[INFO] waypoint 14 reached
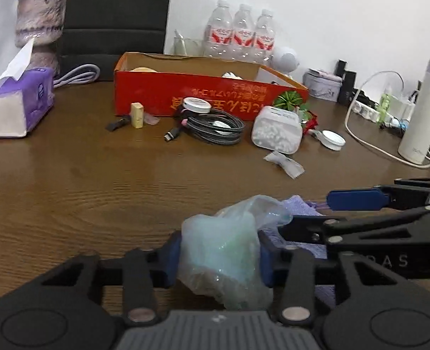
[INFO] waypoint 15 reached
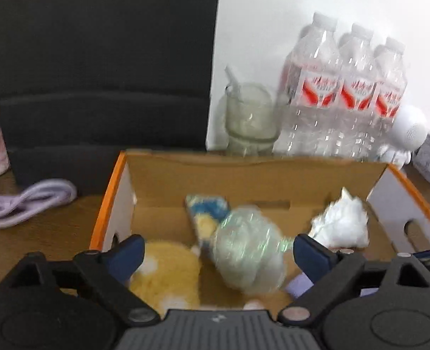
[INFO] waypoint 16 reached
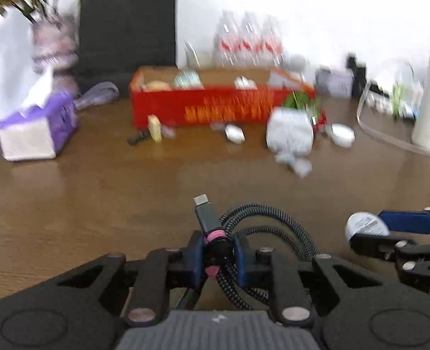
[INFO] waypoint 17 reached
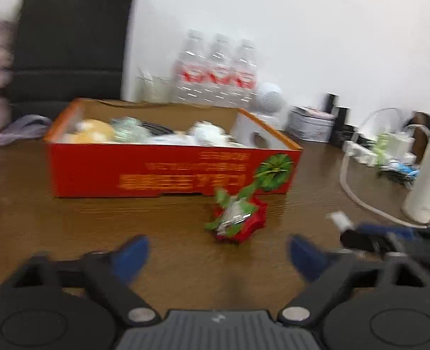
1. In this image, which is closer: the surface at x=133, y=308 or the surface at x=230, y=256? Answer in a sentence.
It looks like the surface at x=133, y=308 is nearer.
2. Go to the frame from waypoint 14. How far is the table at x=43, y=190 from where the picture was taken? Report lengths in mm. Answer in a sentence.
It's 213 millimeters away.
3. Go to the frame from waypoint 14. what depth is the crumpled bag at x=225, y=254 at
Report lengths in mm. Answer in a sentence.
It's roughly 121 millimeters from the lens.
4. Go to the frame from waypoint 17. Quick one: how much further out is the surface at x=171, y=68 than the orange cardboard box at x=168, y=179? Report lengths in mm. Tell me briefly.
Something like 270 millimeters.
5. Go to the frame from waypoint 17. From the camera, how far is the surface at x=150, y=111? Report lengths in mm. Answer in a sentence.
I'd say 481 millimeters.
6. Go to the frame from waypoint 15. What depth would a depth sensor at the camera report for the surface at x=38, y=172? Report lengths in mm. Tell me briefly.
Roughly 275 millimeters.
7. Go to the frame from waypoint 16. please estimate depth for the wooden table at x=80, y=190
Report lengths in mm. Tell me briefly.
Estimated at 277 millimeters.
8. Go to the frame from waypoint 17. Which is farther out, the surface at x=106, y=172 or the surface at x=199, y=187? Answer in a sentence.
That would be the surface at x=199, y=187.
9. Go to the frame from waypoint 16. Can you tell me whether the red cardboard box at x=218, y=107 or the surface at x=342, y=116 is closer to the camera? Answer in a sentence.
The red cardboard box at x=218, y=107 sits closer.
